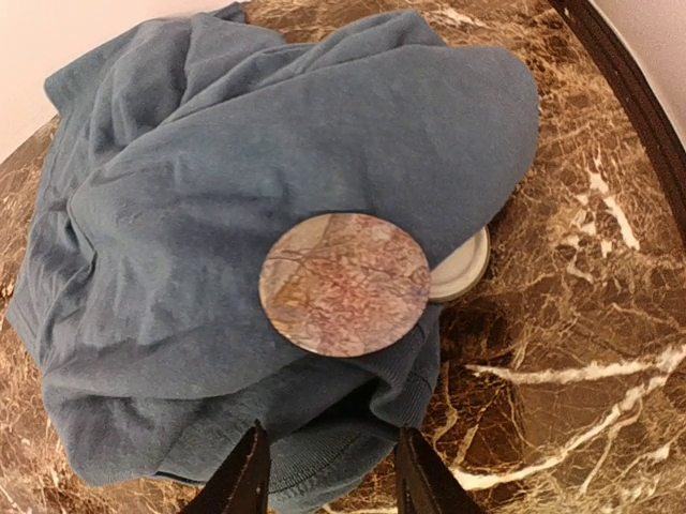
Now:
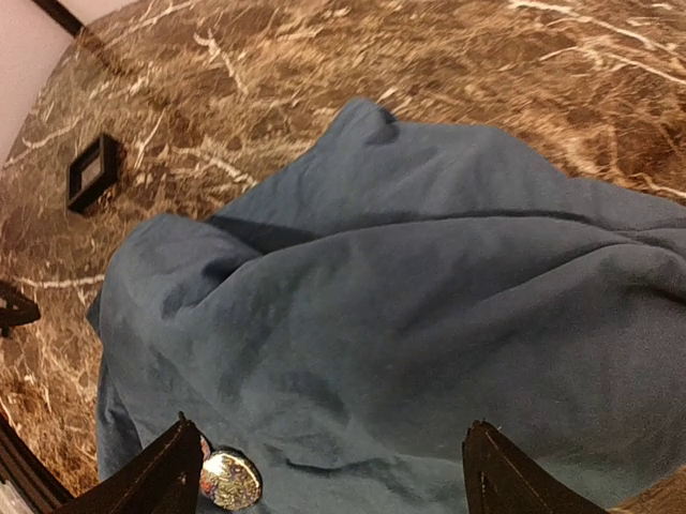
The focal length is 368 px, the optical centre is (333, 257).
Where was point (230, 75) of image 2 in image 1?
out of view
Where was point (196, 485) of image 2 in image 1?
on the gripper
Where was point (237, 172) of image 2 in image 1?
[11, 500]
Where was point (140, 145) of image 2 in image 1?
out of view
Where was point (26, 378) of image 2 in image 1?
out of view
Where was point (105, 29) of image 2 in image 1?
out of view
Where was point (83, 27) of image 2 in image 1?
out of view
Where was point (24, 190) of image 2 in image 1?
out of view
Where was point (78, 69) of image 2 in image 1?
out of view
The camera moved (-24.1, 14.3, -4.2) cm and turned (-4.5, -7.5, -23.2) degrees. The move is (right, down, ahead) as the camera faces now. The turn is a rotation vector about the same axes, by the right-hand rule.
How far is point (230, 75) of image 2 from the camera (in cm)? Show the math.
Match in image 1: out of view, so can't triangulate
Depth ≈ 32.3 cm
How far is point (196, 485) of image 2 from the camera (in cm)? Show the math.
Match in image 1: it moves with the camera, so can't triangulate
Depth ≈ 8.7 cm
